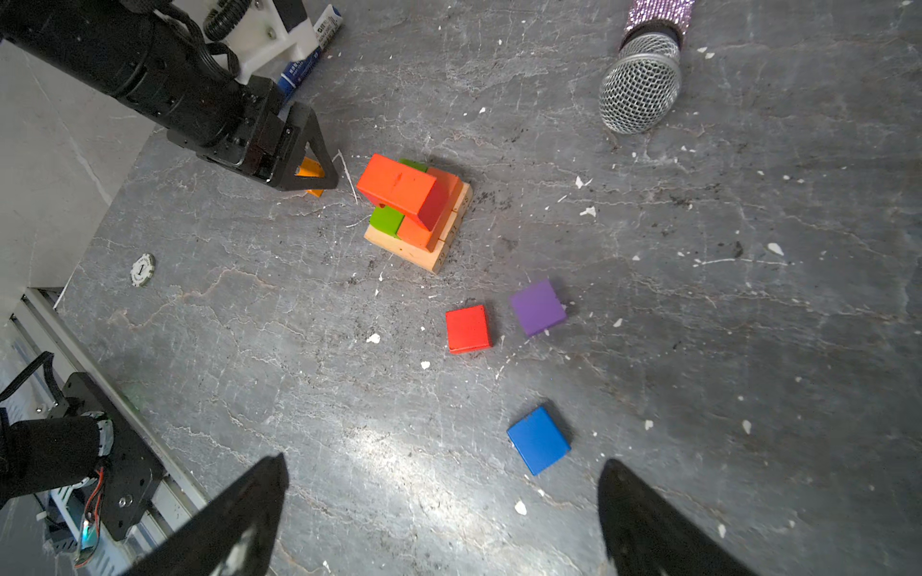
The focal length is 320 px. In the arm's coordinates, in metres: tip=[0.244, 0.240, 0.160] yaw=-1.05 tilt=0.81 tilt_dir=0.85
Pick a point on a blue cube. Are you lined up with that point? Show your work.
Blue cube: at (536, 437)
Going straight down, the gripper lands at: (504, 422)
Offset right in the image ≈ 0.022 m
Offset up in the image ≈ -0.007 m
Image right, in the arm's axes = (cos(yaw), sin(yaw)) = (cos(-1.05), sin(-1.05)) = (0.498, -0.867)
Image up, in the arm's axes = (-sin(yaw), cos(yaw)) = (0.867, 0.498)
Move = offset right × image right + offset up × image up = 0.022 × (0.498, -0.867) + (-0.007) × (0.867, 0.498) = (0.005, -0.023) m
Goal = tip + move = (0.244, 0.240) + (0.005, -0.023) = (0.249, 0.217) m
Distance to move = √(0.005² + (-0.023)²) = 0.024 m
Lined up (within 0.02 m)? 0.024 ≥ 0.02, so no
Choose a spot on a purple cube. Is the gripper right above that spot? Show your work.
Purple cube: at (539, 308)
Going straight down, the gripper lands at: (504, 422)
Offset right in the image ≈ 0.031 m
Offset up in the image ≈ 0.072 m
Image right, in the arm's axes = (cos(yaw), sin(yaw)) = (cos(-1.05), sin(-1.05)) = (0.498, -0.867)
Image up, in the arm's axes = (-sin(yaw), cos(yaw)) = (0.867, 0.498)
Move = offset right × image right + offset up × image up = 0.031 × (0.498, -0.867) + 0.072 × (0.867, 0.498) = (0.078, 0.009) m
Goal = tip + move = (0.244, 0.240) + (0.078, 0.009) = (0.322, 0.249) m
Distance to move = √(0.078² + 0.009²) = 0.079 m
Lined up (within 0.02 m)? 0.079 ≥ 0.02, so no
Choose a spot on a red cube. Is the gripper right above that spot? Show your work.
Red cube: at (468, 332)
Going straight down, the gripper lands at: (504, 422)
Offset right in the image ≈ -0.021 m
Offset up in the image ≈ 0.059 m
Image right, in the arm's axes = (cos(yaw), sin(yaw)) = (cos(-1.05), sin(-1.05)) = (0.498, -0.867)
Image up, in the arm's axes = (-sin(yaw), cos(yaw)) = (0.867, 0.498)
Move = offset right × image right + offset up × image up = -0.021 × (0.498, -0.867) + 0.059 × (0.867, 0.498) = (0.041, 0.048) m
Goal = tip + move = (0.244, 0.240) + (0.041, 0.048) = (0.285, 0.288) m
Distance to move = √(0.041² + 0.048²) = 0.063 m
Lined up (within 0.02 m)? 0.063 ≥ 0.02, so no
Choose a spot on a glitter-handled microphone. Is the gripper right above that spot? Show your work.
Glitter-handled microphone: at (641, 82)
Going straight down, the gripper lands at: (504, 422)
Offset right in the image ≈ 0.108 m
Offset up in the image ≈ 0.200 m
Image right, in the arm's axes = (cos(yaw), sin(yaw)) = (cos(-1.05), sin(-1.05)) = (0.498, -0.867)
Image up, in the arm's axes = (-sin(yaw), cos(yaw)) = (0.867, 0.498)
Move = offset right × image right + offset up × image up = 0.108 × (0.498, -0.867) + 0.200 × (0.867, 0.498) = (0.227, 0.006) m
Goal = tip + move = (0.244, 0.240) + (0.227, 0.006) = (0.471, 0.246) m
Distance to move = √(0.227² + 0.006²) = 0.227 m
Lined up (within 0.02 m)? 0.227 ≥ 0.02, so no
